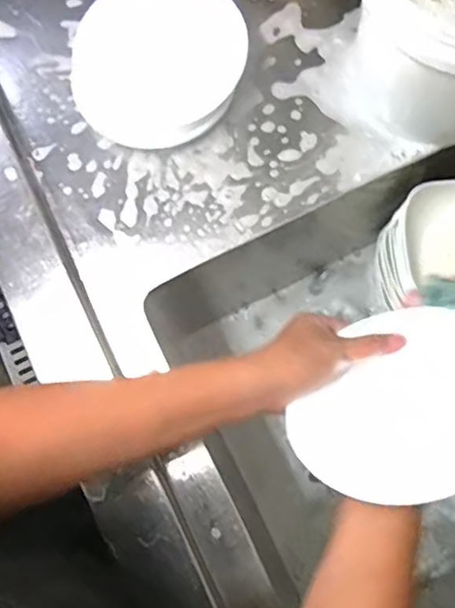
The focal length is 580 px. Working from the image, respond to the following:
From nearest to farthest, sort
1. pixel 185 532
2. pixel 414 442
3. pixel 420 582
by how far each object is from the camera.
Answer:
1. pixel 414 442
2. pixel 185 532
3. pixel 420 582

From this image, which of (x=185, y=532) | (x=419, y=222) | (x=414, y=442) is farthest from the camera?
(x=419, y=222)

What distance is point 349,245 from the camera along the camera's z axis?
3.041 ft

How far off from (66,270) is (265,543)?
0.470 metres

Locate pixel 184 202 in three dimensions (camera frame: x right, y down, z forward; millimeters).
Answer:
(-49, -118, 677)

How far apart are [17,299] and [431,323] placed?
43.4 centimetres

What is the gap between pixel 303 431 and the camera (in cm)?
47.4

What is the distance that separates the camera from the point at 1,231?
26.08 inches

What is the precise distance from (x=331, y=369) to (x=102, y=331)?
280 mm

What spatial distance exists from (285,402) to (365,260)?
1.645 ft

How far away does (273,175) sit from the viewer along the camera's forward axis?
675 millimetres

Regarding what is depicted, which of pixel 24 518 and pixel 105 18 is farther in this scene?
pixel 105 18

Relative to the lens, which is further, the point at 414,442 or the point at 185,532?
the point at 185,532

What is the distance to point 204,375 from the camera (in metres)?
0.445

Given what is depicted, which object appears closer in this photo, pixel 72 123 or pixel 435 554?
pixel 72 123

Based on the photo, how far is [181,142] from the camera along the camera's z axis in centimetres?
67.3

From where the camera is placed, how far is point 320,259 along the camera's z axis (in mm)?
941

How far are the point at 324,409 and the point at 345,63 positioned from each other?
1.445 feet

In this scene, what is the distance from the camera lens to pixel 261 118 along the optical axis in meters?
0.693

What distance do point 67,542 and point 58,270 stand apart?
282mm

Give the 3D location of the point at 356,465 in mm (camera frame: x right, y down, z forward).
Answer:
(98, 123, 435)

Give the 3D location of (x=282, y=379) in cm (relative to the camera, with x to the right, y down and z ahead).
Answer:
(4.4, 5.9, 45.5)

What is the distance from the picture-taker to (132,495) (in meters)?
0.580
